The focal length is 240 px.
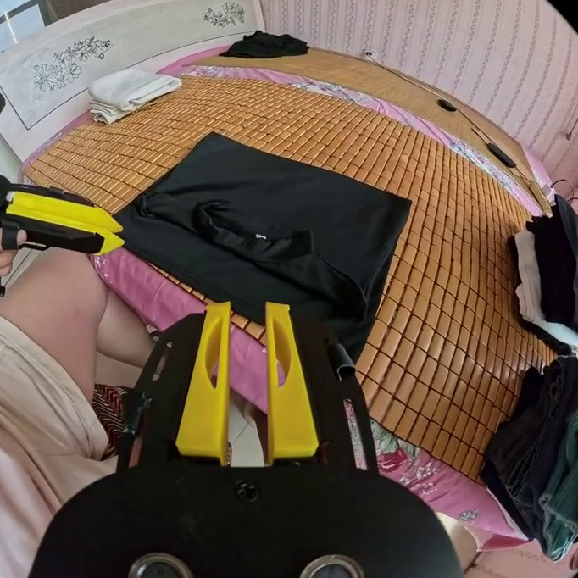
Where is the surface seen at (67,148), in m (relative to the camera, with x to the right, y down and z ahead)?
(-0.767, -0.540, 0.530)

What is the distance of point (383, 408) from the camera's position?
28.2cm

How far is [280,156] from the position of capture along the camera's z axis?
1.556 feet

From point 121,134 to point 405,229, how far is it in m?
0.827

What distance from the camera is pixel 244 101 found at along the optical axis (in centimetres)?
63.7

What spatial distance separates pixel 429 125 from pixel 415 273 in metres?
0.754

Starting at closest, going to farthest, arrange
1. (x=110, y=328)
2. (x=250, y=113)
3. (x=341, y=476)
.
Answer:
(x=341, y=476) → (x=110, y=328) → (x=250, y=113)

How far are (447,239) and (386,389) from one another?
0.332 meters

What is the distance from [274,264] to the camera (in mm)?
341

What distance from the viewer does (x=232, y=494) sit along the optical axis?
0.039 metres

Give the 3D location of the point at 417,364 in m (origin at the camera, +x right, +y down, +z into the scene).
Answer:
(0.189, 0.103, 0.312)

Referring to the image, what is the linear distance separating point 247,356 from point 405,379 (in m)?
0.222

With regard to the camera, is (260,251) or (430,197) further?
(430,197)

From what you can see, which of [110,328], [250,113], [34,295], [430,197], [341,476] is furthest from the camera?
[250,113]

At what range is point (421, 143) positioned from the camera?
0.611m

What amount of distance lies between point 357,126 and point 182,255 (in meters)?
0.612

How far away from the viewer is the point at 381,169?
50.8 cm

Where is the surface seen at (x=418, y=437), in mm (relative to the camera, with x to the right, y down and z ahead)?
(187, 196, 266)

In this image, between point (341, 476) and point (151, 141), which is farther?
point (151, 141)

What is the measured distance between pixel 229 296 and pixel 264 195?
0.201 metres

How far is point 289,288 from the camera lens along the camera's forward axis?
0.335m

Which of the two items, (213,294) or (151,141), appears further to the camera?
(151,141)

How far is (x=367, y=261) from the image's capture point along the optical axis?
1.161ft
